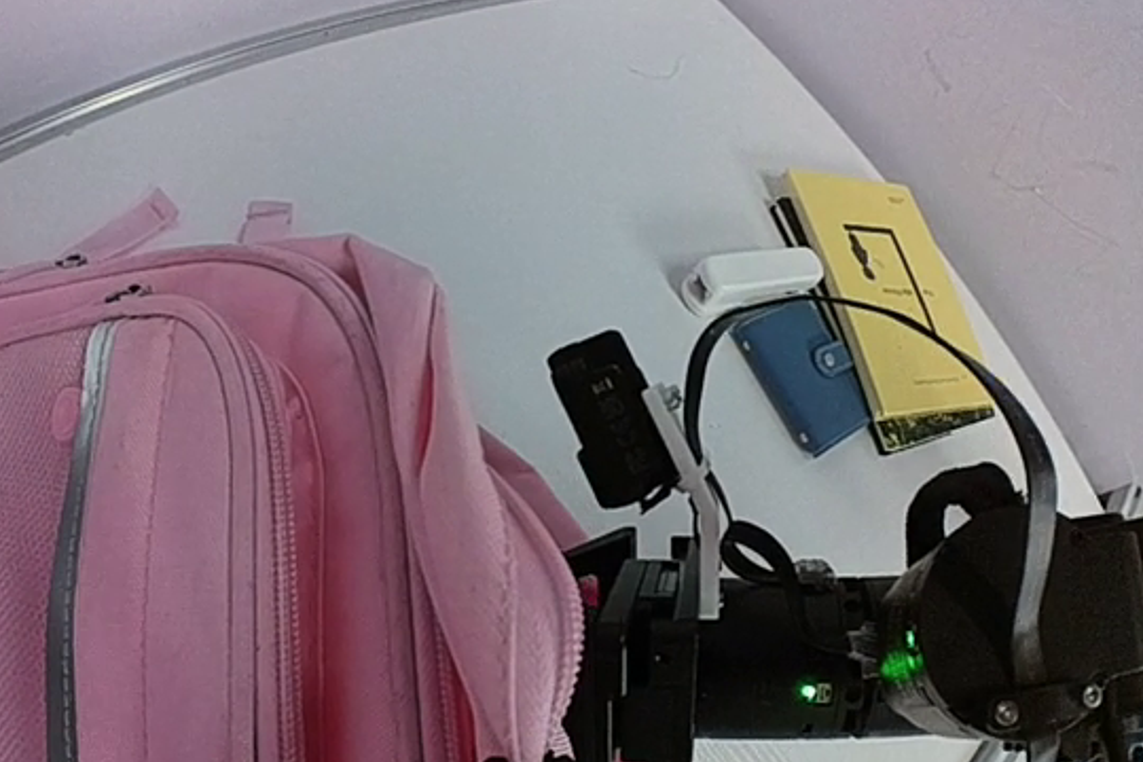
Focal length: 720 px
Input: Exceeds 2.7 in in width: the blue case? True or false?
Output: true
Input: Distance of the blue case from the lens in inches?
Output: 18.5
Input: Checking: how far is the blue case located at (801, 363) from the yellow booklet located at (873, 238) in inches?
Output: 6.2
